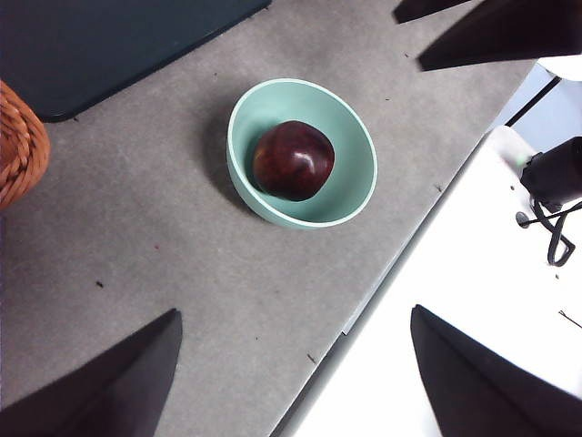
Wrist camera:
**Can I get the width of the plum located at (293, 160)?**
About 5.9 centimetres.

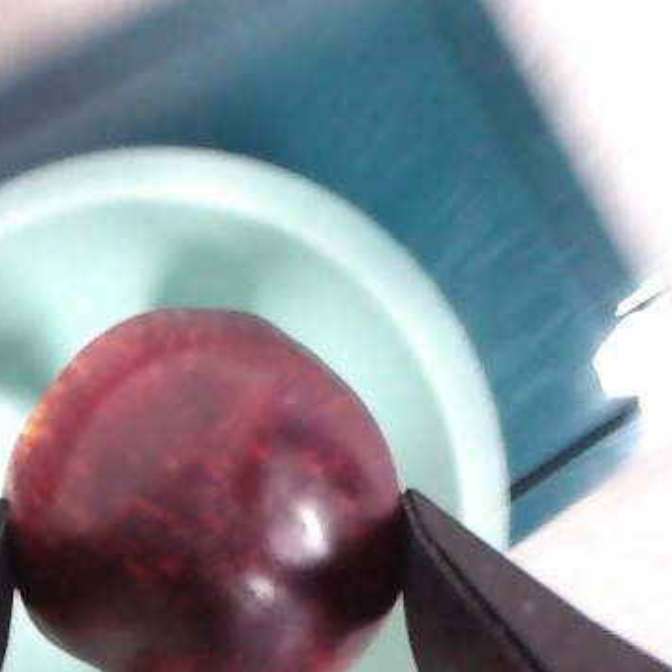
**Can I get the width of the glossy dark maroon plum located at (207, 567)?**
About 5.4 centimetres.

